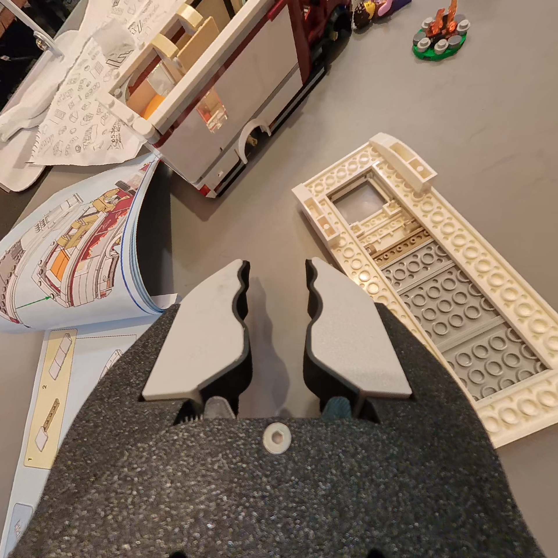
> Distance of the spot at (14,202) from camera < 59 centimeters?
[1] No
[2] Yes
2
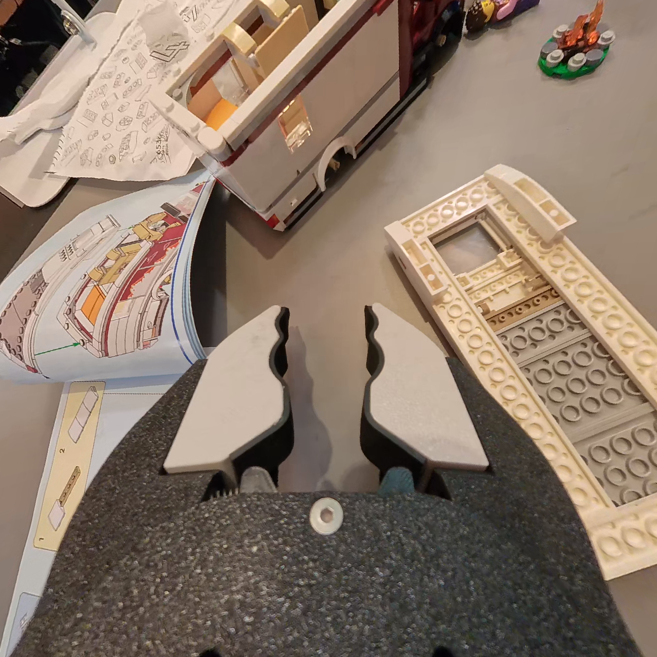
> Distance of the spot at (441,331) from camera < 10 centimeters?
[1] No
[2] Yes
1
